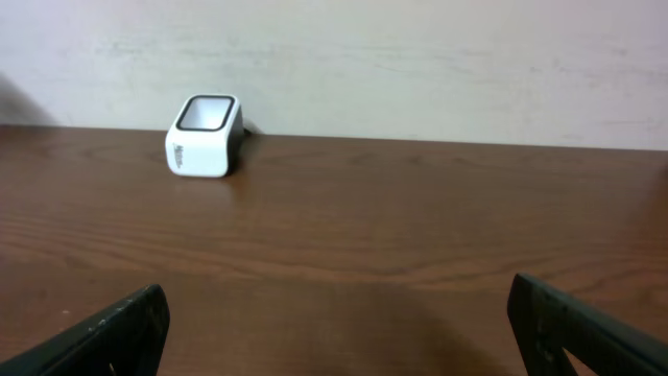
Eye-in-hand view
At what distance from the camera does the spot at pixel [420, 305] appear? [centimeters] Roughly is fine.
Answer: Somewhere near 29 cm.
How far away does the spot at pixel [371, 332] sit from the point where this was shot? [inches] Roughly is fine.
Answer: 11 in or so.
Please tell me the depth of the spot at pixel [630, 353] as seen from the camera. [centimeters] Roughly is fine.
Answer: Its depth is about 6 cm.
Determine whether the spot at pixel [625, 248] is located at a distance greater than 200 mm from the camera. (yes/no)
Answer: Yes.
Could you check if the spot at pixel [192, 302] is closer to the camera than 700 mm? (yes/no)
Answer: Yes.
